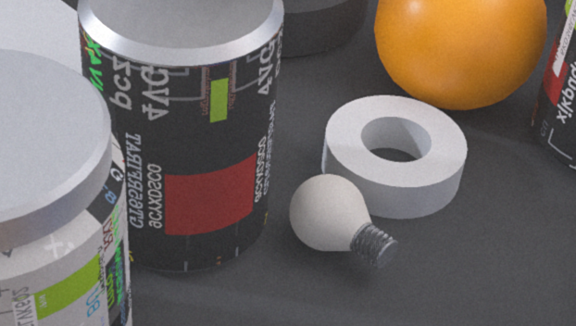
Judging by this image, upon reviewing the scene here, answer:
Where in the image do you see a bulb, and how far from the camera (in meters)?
[338,220], 0.389 meters

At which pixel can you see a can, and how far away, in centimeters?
(187, 99), 33.1 centimeters

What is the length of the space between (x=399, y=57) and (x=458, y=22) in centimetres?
3.4

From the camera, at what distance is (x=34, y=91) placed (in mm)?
292

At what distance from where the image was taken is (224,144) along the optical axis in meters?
0.35

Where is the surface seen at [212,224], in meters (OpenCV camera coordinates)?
(-0.029, 0.024, 0.375)

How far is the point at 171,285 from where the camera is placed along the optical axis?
389mm

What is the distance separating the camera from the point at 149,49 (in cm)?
32.2

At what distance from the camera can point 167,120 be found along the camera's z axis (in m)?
0.34

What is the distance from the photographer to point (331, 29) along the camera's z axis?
1.657 feet

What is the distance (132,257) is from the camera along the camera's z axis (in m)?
0.39

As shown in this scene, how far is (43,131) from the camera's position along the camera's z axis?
279 millimetres

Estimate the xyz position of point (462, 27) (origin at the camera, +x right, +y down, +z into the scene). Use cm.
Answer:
(7.8, -6.1, 43.6)
